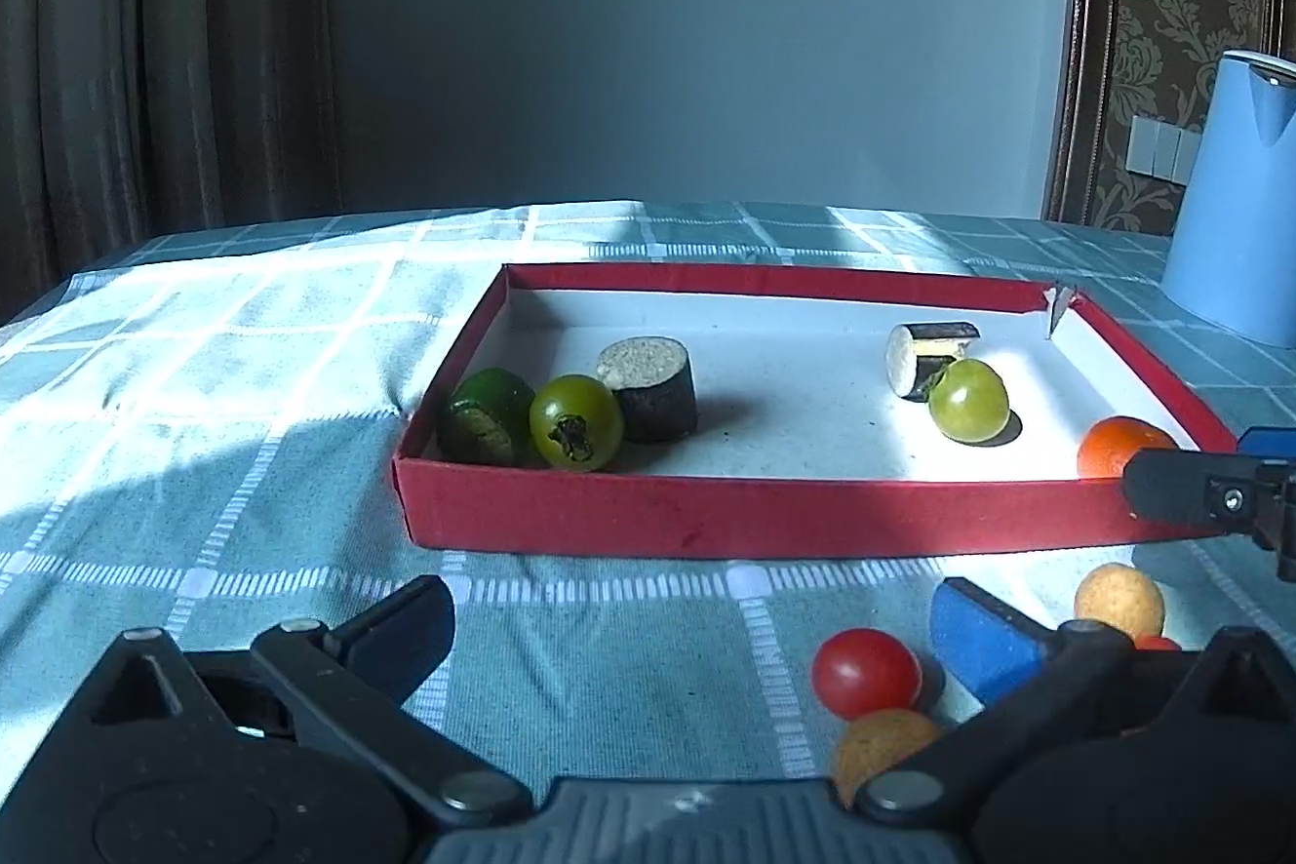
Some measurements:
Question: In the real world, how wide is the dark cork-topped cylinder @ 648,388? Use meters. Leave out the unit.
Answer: 0.029

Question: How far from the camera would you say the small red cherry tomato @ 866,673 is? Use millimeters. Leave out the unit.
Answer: 163

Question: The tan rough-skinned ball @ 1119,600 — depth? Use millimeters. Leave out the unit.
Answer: 181

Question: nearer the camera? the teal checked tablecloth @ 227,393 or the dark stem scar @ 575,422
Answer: dark stem scar

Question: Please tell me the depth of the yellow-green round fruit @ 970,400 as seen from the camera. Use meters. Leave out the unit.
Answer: 0.280

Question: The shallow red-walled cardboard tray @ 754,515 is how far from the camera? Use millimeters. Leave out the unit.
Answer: 212

